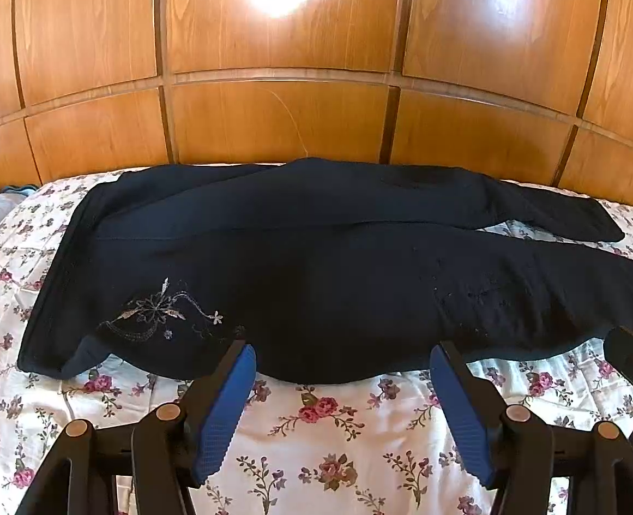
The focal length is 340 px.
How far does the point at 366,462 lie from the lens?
206mm

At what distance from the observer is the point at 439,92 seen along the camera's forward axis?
467mm

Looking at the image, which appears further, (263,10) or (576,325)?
(263,10)

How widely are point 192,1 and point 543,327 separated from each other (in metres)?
0.626

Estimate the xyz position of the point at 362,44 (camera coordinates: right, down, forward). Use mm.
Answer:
(63, -320, 424)

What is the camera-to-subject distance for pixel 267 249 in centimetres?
35.5

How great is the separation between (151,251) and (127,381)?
15.3cm

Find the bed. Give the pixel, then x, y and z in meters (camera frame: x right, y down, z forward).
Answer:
(339, 442), at (0.015, 0.137, 0.220)

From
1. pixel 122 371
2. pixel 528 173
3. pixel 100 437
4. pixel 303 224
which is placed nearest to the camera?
pixel 100 437

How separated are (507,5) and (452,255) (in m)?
0.429

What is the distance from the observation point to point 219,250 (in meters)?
0.350

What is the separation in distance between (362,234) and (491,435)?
1.018ft

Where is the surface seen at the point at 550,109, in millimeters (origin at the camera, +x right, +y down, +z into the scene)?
(430, -273, 460)

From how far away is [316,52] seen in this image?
1.419 ft

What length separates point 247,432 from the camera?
22.4 centimetres

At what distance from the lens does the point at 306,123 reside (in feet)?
1.666

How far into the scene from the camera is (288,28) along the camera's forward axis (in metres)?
0.406

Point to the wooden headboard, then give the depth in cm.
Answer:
[284,114], 49.8 cm

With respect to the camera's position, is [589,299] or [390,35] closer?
[589,299]
